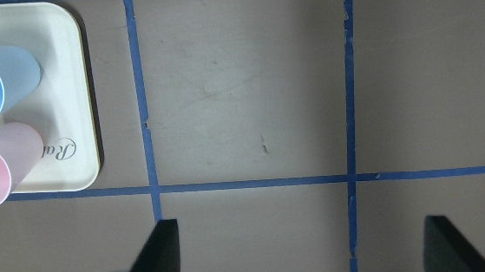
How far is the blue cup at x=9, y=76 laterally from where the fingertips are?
26.3 centimetres to the left

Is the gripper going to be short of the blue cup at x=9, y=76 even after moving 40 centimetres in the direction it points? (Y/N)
N

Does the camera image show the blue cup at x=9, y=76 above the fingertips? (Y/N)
Y

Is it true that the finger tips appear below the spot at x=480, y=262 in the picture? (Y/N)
N

